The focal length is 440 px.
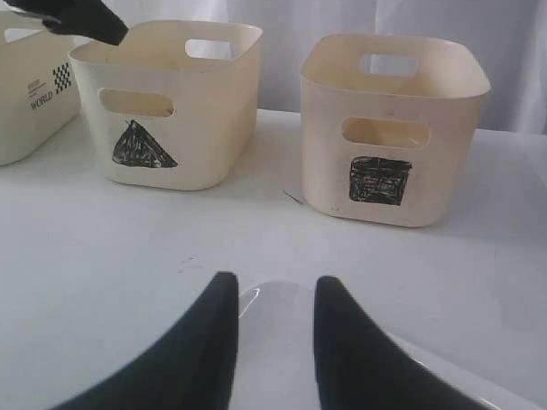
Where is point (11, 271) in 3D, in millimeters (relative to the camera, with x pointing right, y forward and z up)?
(-236, 410, -59)

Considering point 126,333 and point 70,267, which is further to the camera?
point 70,267

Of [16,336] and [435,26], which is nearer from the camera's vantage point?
[16,336]

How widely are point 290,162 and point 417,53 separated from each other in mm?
224

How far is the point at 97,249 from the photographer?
436mm

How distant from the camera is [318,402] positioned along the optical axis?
301 millimetres

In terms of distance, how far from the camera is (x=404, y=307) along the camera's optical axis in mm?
372

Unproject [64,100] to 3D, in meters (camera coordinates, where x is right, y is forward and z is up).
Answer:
(-0.317, 0.676, 0.158)

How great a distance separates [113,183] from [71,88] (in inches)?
9.77

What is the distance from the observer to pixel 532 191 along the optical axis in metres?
0.529

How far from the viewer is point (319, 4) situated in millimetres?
714

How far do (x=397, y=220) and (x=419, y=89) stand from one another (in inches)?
9.28

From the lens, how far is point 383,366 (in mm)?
76

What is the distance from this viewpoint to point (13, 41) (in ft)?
1.746

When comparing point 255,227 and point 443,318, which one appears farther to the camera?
point 255,227

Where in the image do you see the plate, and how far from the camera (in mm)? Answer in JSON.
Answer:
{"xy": [273, 348], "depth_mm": 337}

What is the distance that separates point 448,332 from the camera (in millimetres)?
351

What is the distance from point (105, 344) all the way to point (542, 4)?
75.3cm
